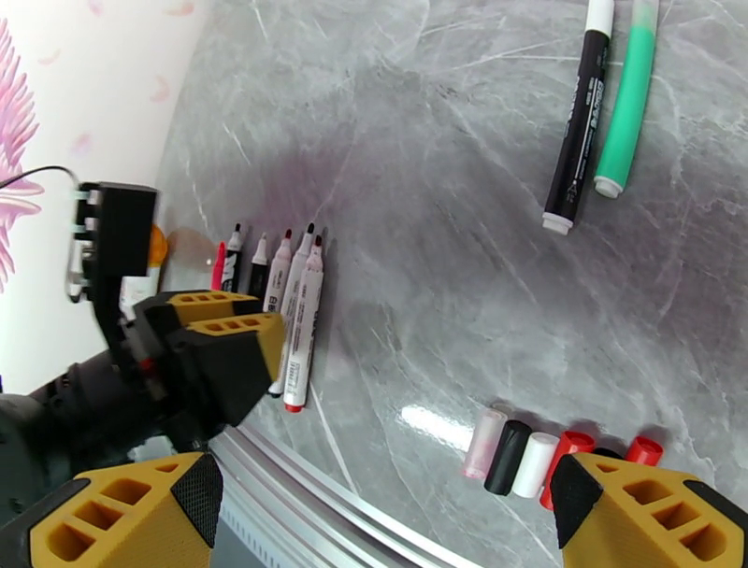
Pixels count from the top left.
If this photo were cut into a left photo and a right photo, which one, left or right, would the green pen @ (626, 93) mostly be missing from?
left
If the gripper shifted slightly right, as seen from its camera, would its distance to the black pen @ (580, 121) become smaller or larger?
smaller
